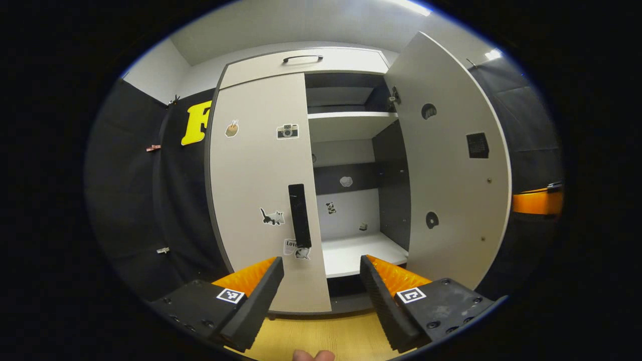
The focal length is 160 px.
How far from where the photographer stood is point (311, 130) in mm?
464

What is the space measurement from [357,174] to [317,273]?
45.9 centimetres

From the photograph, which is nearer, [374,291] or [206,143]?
[374,291]

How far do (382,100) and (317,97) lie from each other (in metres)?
0.24

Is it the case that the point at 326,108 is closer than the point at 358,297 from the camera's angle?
No

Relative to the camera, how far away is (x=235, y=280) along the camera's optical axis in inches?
3.41

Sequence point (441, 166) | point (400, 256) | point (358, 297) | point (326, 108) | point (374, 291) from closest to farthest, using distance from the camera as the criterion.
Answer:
point (374, 291)
point (441, 166)
point (400, 256)
point (358, 297)
point (326, 108)

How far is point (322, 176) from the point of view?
2.126 feet

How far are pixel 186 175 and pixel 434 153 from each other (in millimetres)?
1067

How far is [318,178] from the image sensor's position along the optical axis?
2.124 feet

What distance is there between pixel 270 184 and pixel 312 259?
22.0 cm

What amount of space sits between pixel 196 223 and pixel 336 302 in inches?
32.85

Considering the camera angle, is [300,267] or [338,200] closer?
[300,267]

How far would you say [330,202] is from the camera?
0.65m

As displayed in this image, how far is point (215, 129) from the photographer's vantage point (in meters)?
0.33

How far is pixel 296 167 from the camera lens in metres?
0.34

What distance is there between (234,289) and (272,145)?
318 millimetres

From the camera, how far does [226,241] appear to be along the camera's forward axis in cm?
33.2

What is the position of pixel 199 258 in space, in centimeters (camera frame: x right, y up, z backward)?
(-75.3, -54.0, -68.5)

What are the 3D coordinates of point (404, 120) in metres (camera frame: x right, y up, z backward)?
(0.204, 0.171, -0.323)

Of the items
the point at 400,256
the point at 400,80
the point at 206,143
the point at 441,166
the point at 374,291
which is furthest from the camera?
the point at 400,256

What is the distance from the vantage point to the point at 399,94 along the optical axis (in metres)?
0.30

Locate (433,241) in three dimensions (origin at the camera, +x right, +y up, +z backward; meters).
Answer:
(0.237, -0.138, -0.253)
